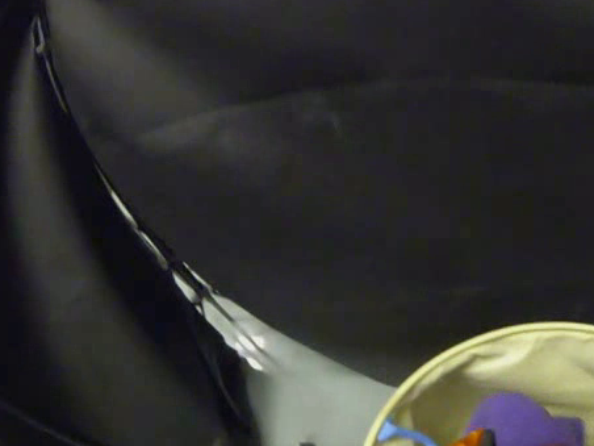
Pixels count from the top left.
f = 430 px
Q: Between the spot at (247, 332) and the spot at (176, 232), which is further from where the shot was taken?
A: The spot at (247, 332), I'd say.
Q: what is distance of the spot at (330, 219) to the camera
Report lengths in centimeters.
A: The camera is 49.8 cm from the spot at (330, 219).
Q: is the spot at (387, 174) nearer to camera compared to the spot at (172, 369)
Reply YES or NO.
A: YES.
